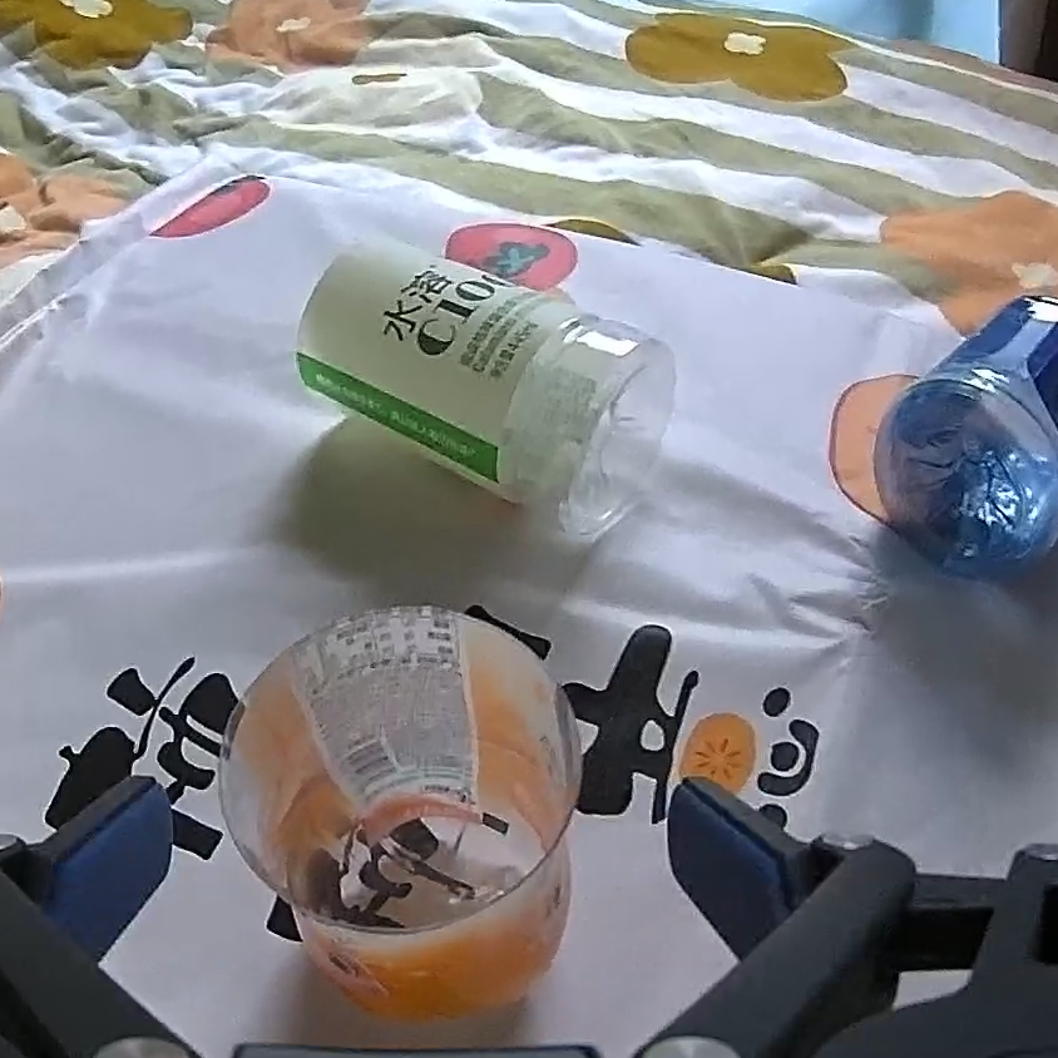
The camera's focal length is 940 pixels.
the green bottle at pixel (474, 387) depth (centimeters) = 25.7
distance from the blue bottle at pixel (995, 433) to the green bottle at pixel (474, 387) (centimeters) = 15.2
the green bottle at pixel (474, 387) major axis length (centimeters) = 12.0
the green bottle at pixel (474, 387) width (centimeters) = 5.8
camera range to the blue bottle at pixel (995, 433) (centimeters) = 22.6
